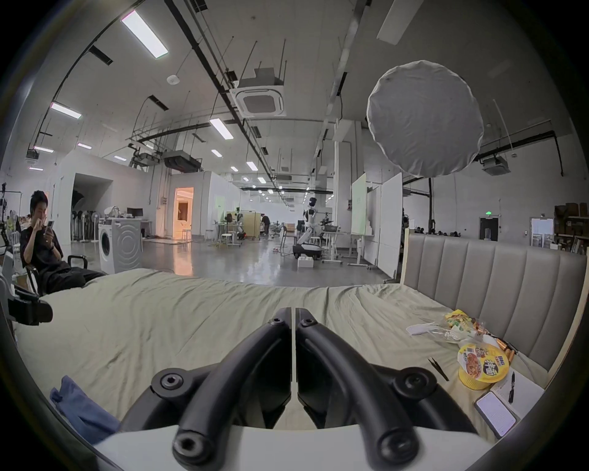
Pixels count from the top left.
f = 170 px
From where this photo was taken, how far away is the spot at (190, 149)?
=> approximately 592.4cm
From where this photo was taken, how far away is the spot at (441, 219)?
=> approximately 659.6cm
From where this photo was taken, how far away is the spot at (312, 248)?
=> approximately 414.5cm
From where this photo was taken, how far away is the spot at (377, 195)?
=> approximately 342.2cm
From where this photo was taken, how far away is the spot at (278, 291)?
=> approximately 91.4cm
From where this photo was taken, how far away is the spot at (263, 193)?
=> approximately 770.9cm
